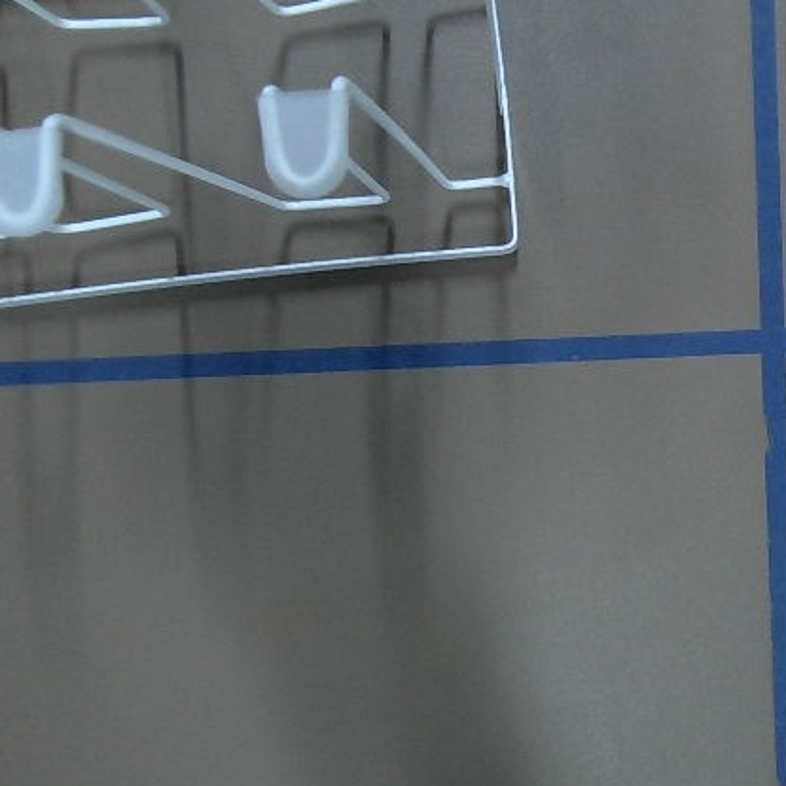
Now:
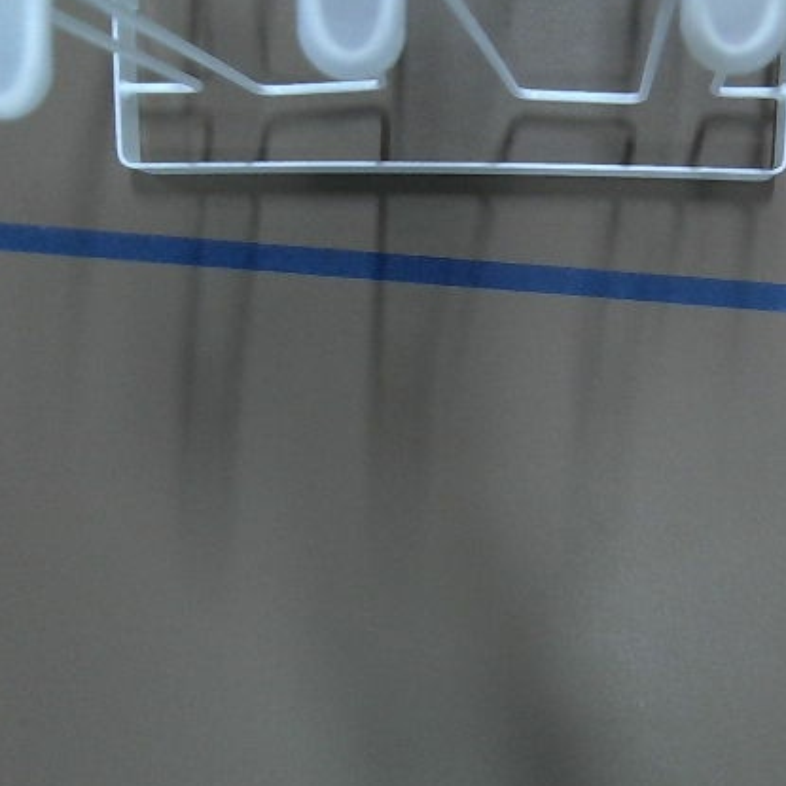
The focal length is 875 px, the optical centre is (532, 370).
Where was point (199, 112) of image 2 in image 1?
[18, 253]
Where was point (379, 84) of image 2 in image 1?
[162, 212]
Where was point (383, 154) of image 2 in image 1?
[180, 269]
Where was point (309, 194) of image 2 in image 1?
[119, 311]
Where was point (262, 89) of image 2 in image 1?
[64, 228]
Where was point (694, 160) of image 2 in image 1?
[446, 243]
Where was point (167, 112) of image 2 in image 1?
out of view
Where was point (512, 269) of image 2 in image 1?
[303, 355]
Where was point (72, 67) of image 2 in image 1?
out of view
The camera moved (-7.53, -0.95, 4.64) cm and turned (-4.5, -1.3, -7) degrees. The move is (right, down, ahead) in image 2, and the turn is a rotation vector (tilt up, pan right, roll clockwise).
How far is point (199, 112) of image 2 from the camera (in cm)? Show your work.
Same point in image 1: (18, 253)
Lens distortion: small
Corrected for the turn = (18, 253) rotated by (4.5, 1.3, 7) degrees = (58, 123)
Parallax in x = 58 - 199 = -141 px
Pixels from centre = 58 - 532 = -474 px
Depth = (focal length * move right - pixels from centre * move ahead) / parallax = (875 * (-7.53) - (-474) * 4.64) / (-141) = (-6588.75 - (-2199.36)) / (-141) = -4389.39 / (-141) = 31.1 cm
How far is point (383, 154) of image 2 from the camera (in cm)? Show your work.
Same point in image 1: (180, 269)
Lens distortion: small
Corrected for the turn = (180, 269) rotated by (4.5, 1.3, 7) degrees = (217, 159)
Parallax in x = 217 - 383 = -166 px
Pixels from centre = 217 - 532 = -315 px
Depth = (focal length * move right - pixels from centre * move ahead) / parallax = (875 * (-7.53) - (-315) * 4.64) / (-166) = (-6588.75 - (-1461.6)) / (-166) = -5127.15 / (-166) = 30.9 cm
